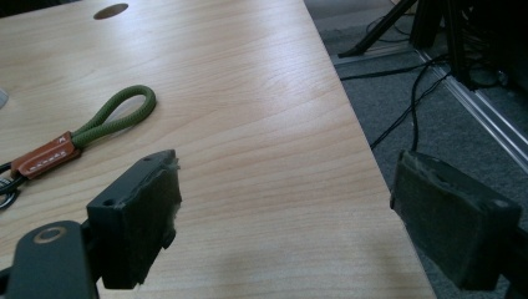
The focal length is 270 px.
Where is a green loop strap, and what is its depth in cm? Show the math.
Pixel: (94, 130)
Endpoints: (73, 135), (153, 95)
Size in pixels = √((153 − 73)² + (135 − 95)²) = 89 px
Real size ≈ 6.0 cm
Distance = focal length × real size ÷ size in pixels = 270 × 6.0 ÷ 89 = 18.2 cm
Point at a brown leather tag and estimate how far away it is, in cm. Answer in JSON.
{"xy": [57, 152], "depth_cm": 17.3}
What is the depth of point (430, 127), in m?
0.988
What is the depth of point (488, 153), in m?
0.879
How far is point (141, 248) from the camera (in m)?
0.070
